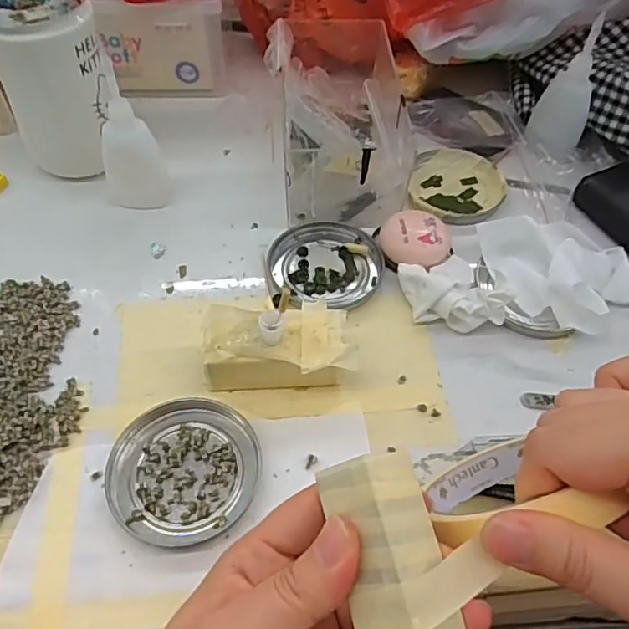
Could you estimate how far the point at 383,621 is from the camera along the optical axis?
6.68 inches

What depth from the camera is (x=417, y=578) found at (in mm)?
169

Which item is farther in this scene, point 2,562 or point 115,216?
point 115,216

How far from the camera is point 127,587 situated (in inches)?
10.50

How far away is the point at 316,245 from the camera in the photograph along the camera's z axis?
40.6cm

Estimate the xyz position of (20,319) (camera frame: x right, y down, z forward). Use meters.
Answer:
(-0.188, 0.003, 0.358)

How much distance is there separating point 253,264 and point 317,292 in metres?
0.051

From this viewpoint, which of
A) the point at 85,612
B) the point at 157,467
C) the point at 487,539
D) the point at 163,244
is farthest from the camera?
the point at 163,244

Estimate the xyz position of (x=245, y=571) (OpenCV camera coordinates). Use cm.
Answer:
(-2.5, 9.3, 20.3)

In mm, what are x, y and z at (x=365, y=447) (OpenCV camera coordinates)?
(28, 75, 313)

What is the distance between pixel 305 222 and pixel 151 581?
0.258 metres

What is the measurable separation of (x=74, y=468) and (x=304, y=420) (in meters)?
0.128

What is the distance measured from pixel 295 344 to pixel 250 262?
103 millimetres

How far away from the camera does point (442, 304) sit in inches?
14.03

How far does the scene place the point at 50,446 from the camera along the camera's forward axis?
30.9cm

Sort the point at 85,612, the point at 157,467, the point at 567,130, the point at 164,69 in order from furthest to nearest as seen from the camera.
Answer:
1. the point at 164,69
2. the point at 567,130
3. the point at 157,467
4. the point at 85,612

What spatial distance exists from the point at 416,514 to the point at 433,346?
0.184 metres

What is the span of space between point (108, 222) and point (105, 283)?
6.1 cm

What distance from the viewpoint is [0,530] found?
28.2cm

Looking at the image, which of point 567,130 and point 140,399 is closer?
point 140,399

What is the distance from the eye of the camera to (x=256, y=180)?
446 mm

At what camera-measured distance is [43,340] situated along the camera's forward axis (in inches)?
13.75

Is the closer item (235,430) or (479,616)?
(479,616)
